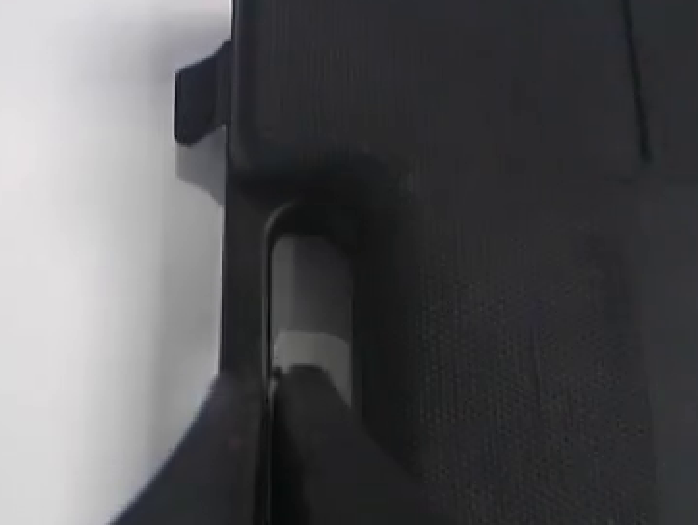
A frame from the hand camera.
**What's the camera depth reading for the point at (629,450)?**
Estimated at 23.4 cm.

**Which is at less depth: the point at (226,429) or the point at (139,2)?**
That would be the point at (226,429).

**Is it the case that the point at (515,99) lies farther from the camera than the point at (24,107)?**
Nope

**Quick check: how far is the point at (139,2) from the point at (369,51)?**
Somewhere around 10.4 cm.

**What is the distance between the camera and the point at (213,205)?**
About 30.3 cm from the camera.

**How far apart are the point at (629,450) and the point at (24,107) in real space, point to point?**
Best guess: 21.0 cm.

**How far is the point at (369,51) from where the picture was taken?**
26.2 cm.

